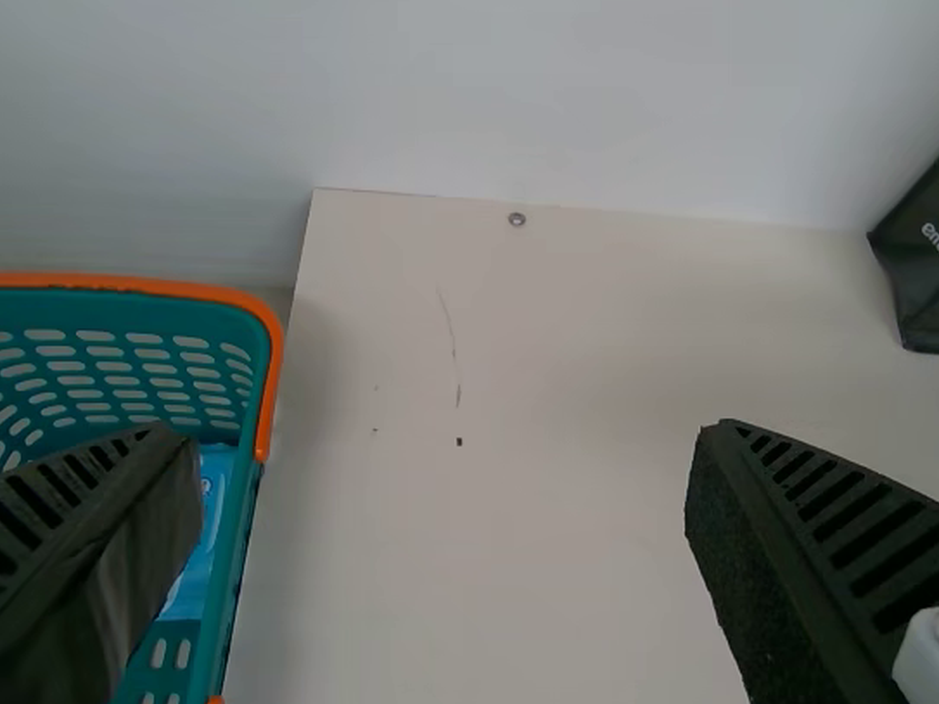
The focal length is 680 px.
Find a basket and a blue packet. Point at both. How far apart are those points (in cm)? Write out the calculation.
Basket: pixel (54, 364), depth ~ 50.2 cm
Blue packet: pixel (189, 608), depth ~ 50.5 cm
Offset in the image plane ~ 20.9 cm
Depth offset = 50.5 - 50.2 = 0.3 cm
Total distance = sqrt(offset in the image plane**2 + depth offset**2) = sqrt(20.9**2 + 0.3**2) = 20.9 cm
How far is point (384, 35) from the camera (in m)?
0.446
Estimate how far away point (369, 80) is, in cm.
47.5
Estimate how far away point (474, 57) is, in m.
0.459
